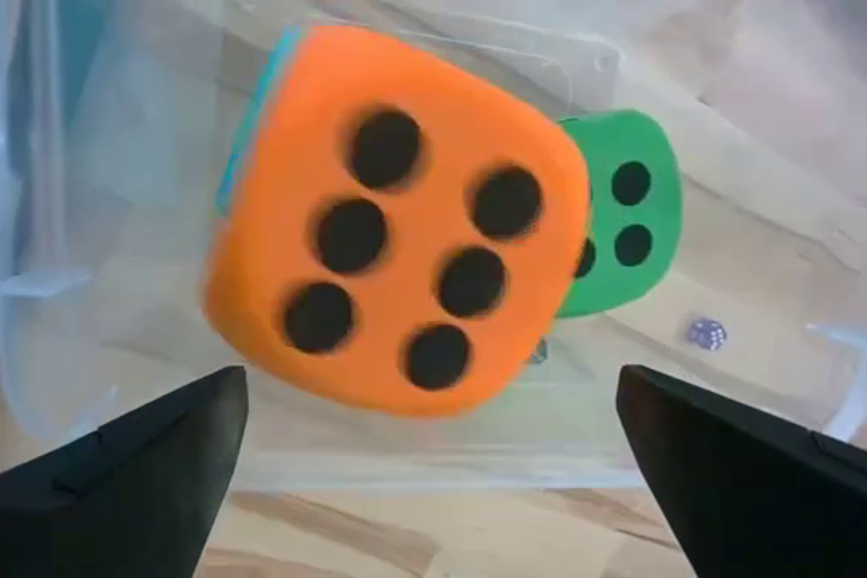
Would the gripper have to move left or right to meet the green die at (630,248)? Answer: right
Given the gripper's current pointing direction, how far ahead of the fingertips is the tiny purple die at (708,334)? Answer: 208 mm
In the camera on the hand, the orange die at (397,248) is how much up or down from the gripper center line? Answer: up by 26 mm
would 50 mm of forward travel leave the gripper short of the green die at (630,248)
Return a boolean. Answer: true
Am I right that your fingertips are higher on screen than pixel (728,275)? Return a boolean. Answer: false
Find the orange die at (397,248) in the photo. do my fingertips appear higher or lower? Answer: lower
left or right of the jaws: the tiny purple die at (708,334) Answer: right
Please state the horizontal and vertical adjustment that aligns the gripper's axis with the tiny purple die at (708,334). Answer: right by 195 mm and down by 83 mm
